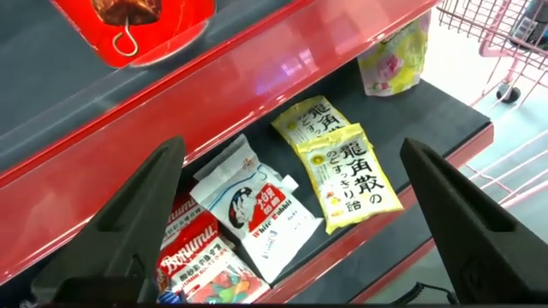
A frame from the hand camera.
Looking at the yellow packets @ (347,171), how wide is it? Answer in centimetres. approx. 12.4 cm
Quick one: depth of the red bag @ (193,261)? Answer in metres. approx. 0.480 m
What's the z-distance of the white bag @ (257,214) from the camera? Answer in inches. approx. 19.7 in
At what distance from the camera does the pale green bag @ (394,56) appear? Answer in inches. approx. 22.2 in
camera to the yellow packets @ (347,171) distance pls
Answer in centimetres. approx. 52.0 cm
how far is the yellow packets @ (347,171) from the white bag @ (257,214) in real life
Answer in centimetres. approx. 18.2 cm
